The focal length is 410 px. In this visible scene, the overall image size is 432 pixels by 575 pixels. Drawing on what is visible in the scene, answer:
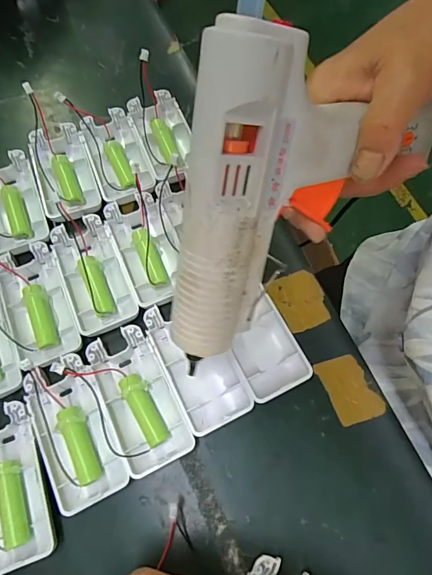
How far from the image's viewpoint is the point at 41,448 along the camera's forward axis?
26.1 cm

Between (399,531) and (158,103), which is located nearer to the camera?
(399,531)

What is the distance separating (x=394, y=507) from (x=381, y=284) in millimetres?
181

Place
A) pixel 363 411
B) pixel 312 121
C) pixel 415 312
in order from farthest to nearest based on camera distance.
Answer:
pixel 363 411
pixel 415 312
pixel 312 121

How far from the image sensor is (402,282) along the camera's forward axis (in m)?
0.330

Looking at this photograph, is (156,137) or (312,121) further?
(156,137)

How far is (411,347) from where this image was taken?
24.0 cm

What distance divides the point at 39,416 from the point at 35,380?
0.98 inches

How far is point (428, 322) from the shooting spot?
0.236m

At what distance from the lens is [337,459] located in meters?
0.268

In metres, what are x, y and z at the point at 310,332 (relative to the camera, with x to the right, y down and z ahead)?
(0.070, 0.033, 0.298)

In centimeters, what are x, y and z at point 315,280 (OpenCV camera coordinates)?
(7.6, -0.5, 30.9)

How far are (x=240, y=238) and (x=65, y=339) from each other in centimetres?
16.6

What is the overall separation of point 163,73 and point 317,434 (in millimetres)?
348

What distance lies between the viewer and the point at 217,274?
214mm

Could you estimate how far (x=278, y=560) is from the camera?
0.773ft

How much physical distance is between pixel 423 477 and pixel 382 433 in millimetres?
34

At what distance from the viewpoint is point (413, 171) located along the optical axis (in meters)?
0.242

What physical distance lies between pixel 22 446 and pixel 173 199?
21.2 cm

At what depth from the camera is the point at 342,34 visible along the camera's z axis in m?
1.504

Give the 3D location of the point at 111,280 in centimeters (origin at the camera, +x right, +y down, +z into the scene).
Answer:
(-8.1, -0.6, 31.6)

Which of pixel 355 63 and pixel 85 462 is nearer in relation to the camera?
pixel 355 63

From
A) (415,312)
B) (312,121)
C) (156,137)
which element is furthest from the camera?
(156,137)
